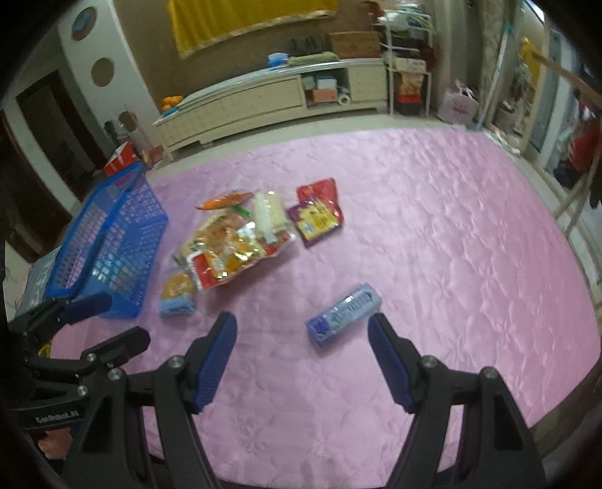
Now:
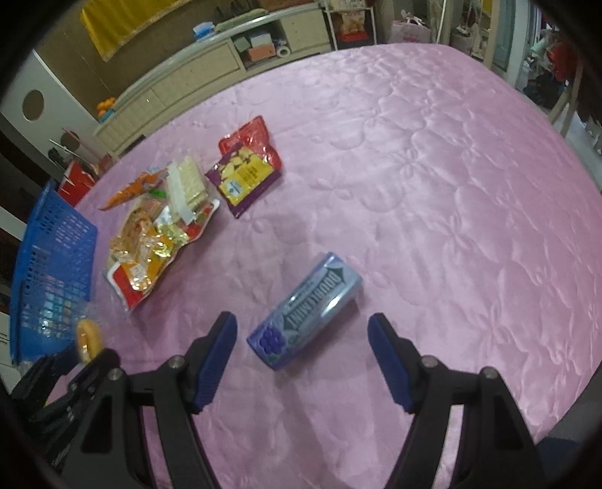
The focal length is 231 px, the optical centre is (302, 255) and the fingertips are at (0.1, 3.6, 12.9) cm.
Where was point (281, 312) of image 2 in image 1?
[330, 311]
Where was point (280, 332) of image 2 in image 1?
[328, 322]
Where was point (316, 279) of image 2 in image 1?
[355, 296]
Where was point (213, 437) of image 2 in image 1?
[252, 394]
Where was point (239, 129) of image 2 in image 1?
[316, 183]
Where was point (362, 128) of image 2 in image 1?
[400, 206]
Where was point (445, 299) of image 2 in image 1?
[429, 325]
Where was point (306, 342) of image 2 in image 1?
[342, 331]
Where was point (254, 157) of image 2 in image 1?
[326, 211]
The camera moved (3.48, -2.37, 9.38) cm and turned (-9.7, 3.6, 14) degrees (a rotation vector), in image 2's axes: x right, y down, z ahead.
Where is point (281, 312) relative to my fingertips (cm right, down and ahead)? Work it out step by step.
Match in image 1: (330, 311)
Lens distortion: small
With the camera's turn undone = (330, 311) rotated by (9.7, -3.6, -14) degrees = (323, 265)
Shift in y = 265 - 312 = -47 px
Pixels from centre = 265 - 255 = 10 px
Depth = (focal length × move down - pixels from centre × move ahead) / shift = (231 × (-2.37) - 10 × 9.38) / (-47) = (-547.47 - 93.8) / (-47) = -641.27 / (-47) = 13.6 cm
Right of the camera = (x - centre x) × depth / focal length = (281 - 302) × 13.6 / 231 = -1.2 cm
Down from the camera = (y - centre y) × depth / focal length = (312 - 255) × 13.6 / 231 = 3.4 cm
Offset = (right, down, depth) - fingertips = (-1.2, 3.4, 13.6) - (0.1, 3.6, 12.9) = (-1.3, -0.2, 0.7) cm
Between the fingers? maybe
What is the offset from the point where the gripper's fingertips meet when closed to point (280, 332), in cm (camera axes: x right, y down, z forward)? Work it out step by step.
Match in image 1: (328, 322)
Lens distortion: small
With the camera's turn undone = (328, 322) rotated by (9.7, -3.6, -14) degrees = (323, 275)
Shift in y = 275 - 332 = -57 px
Pixels from centre = 275 - 255 = 20 px
Depth = (focal length × move down - pixels from centre × move ahead) / shift = (231 × (-2.37) - 20 × 9.38) / (-57) = (-547.47 - 187.6) / (-57) = -735.07 / (-57) = 12.9 cm
Right of the camera ≈ -1.3 cm
Down from the camera ≈ 4.5 cm
Offset = (right, down, depth) - fingertips = (-1.3, 4.5, 12.9) - (0.1, 3.6, 12.9) = (-1.4, 0.9, 0.0) cm
Between the fingers? yes
